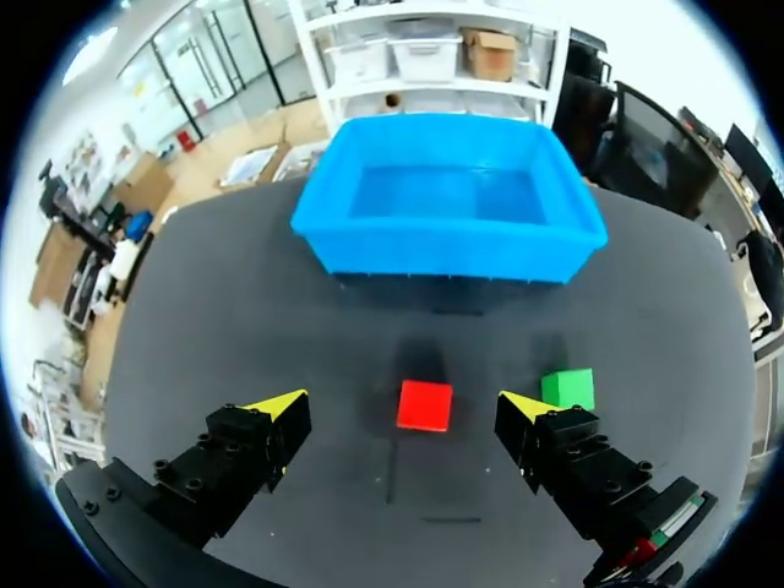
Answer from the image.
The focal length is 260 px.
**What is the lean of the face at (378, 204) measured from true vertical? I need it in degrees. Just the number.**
87

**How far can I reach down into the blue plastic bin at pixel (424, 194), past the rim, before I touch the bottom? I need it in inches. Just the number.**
2.7

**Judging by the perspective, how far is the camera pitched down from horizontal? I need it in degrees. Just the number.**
63

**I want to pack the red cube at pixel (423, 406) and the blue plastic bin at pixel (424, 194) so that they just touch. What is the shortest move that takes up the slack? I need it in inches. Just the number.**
3.4

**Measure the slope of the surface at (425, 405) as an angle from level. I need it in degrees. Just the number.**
2

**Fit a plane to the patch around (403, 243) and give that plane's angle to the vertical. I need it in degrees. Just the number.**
3

